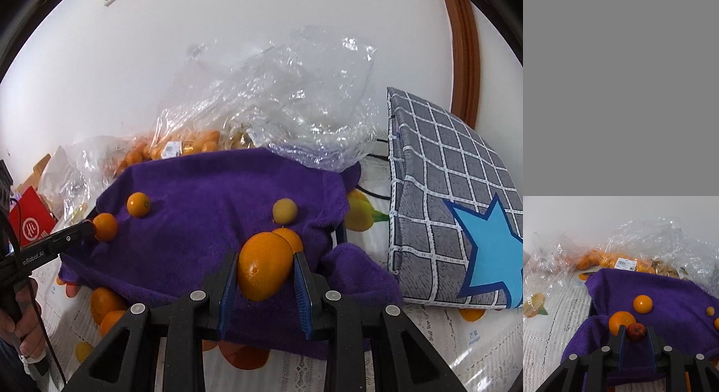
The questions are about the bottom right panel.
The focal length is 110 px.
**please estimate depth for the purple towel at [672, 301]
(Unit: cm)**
23.2 cm.

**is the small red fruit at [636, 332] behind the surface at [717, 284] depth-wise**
No.

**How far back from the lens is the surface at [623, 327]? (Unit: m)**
0.106 m.

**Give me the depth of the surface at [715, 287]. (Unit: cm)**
25.1 cm.

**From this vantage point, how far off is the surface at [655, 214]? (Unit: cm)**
30.0 cm.

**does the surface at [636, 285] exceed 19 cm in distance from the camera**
Yes.

